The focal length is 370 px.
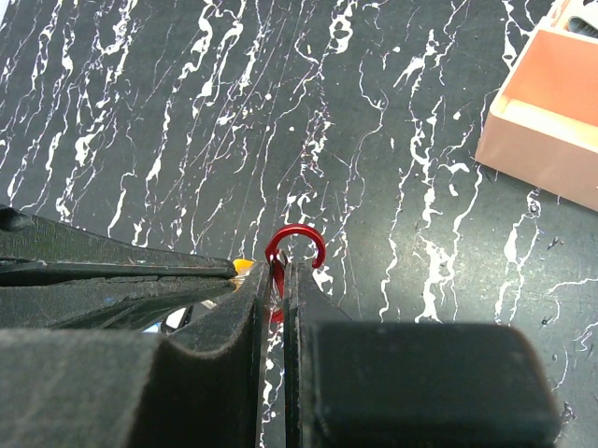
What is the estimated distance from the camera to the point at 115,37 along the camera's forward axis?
48.3 cm

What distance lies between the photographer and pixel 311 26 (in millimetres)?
387

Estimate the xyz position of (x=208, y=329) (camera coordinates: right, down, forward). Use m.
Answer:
(-0.020, 0.022, 0.080)

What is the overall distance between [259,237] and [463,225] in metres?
0.19

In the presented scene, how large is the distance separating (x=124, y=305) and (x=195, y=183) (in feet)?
0.93

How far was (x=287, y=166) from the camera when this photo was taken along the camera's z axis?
1.206 feet

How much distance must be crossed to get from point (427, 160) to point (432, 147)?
13 millimetres

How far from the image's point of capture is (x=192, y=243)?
388 millimetres

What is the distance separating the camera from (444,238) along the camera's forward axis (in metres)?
0.31

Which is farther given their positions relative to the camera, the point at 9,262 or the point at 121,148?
the point at 121,148

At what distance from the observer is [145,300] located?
5.29 inches

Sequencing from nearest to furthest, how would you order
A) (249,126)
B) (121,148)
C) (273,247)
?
(273,247)
(249,126)
(121,148)

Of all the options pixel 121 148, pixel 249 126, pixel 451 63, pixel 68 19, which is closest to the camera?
pixel 451 63

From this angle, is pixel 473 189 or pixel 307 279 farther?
pixel 473 189

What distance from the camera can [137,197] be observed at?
42.3 centimetres

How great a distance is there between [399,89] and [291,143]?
11.4 centimetres

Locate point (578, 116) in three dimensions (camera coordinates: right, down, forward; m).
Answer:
(0.215, -0.086, 0.280)

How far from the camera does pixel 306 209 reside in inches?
13.90

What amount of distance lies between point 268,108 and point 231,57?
8.6 centimetres

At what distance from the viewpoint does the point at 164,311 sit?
15.5 centimetres

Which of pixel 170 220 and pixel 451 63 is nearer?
pixel 451 63

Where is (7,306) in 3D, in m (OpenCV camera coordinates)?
(-0.087, 0.024, 0.108)

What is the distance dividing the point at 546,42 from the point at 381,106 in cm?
13.9
